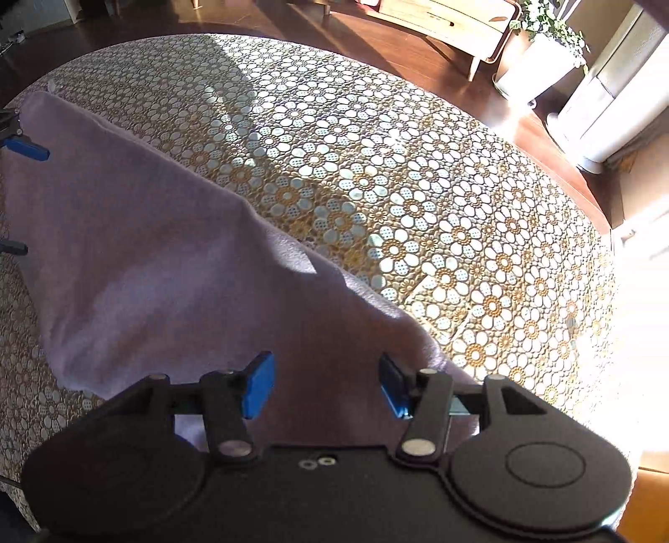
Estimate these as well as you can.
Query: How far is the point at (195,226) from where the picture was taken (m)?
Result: 0.195 metres
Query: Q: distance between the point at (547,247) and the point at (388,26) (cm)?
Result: 147.9 centimetres
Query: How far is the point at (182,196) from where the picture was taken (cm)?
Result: 19.8 centimetres
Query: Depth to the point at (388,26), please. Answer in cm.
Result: 108.0 centimetres
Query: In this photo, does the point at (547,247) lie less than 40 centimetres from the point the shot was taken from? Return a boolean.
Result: True
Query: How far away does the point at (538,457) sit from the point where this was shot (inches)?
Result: 2.0 inches
